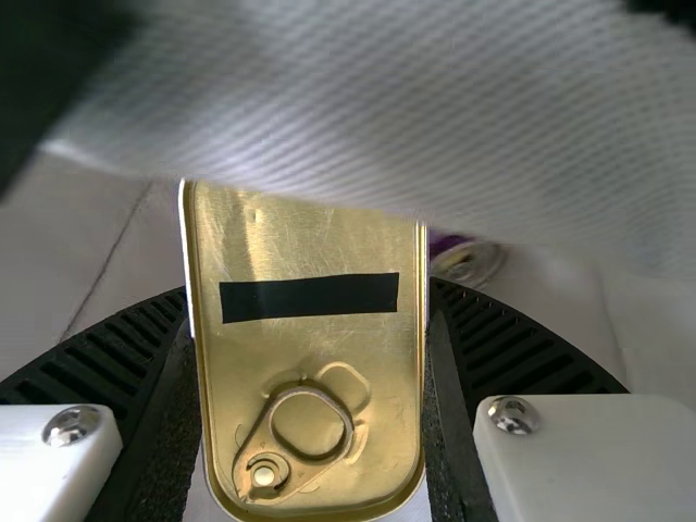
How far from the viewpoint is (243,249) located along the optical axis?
0.096 meters

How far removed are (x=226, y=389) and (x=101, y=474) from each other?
0.128 feet

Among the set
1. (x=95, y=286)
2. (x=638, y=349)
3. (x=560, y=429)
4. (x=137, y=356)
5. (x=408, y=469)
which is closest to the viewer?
(x=560, y=429)

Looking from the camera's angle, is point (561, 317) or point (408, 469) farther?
point (561, 317)

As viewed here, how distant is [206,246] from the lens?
0.312ft

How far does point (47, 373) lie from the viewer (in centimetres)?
7.9

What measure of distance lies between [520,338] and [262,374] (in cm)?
5.8

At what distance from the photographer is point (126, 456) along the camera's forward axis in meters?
0.065

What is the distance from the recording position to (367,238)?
100 mm

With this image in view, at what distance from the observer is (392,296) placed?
0.334 ft

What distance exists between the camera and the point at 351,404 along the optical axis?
0.103 meters

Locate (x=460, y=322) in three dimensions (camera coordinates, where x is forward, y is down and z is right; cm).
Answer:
(9.6, 1.4, 2.5)

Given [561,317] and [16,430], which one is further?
[561,317]

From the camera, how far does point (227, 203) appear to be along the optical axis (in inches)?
3.73

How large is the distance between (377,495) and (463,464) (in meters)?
0.052

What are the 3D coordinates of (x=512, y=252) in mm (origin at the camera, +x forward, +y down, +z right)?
(255, -5, 98)
